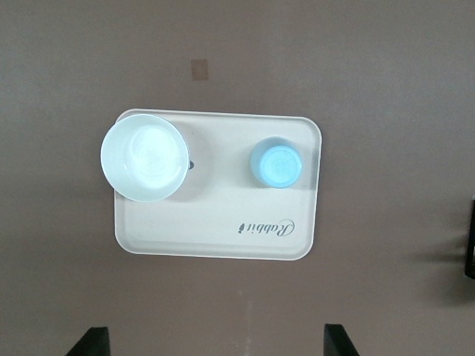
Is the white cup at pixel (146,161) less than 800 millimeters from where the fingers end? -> yes
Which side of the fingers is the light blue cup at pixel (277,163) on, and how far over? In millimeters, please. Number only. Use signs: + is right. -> +55
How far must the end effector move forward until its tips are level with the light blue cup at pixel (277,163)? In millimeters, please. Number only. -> 298
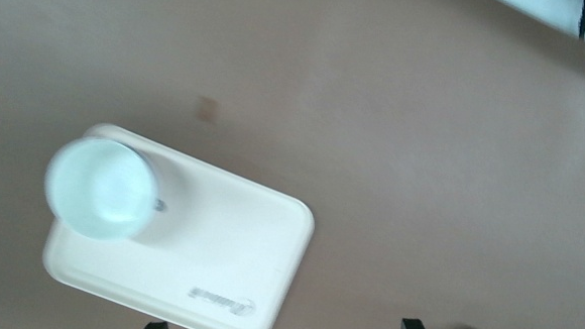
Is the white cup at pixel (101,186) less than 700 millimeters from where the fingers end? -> yes
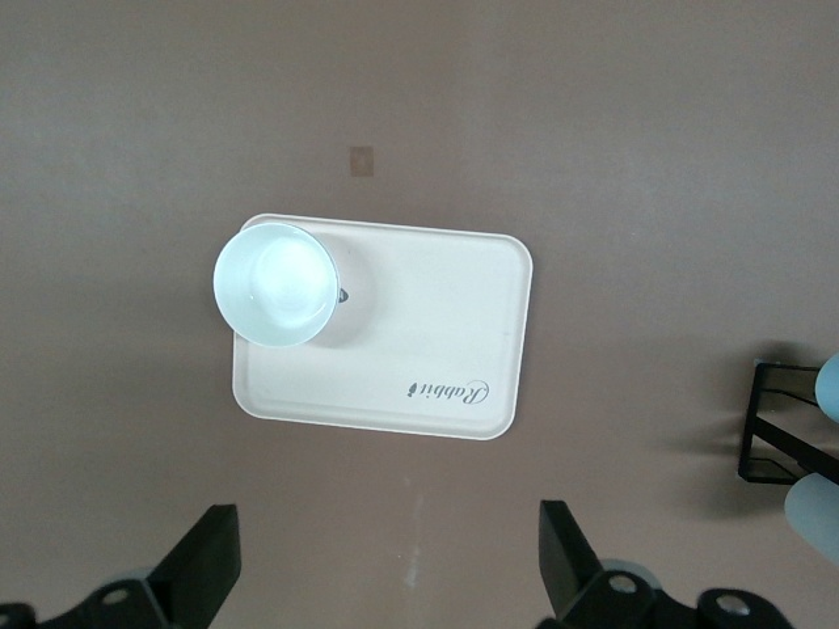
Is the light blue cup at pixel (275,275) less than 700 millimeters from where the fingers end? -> yes
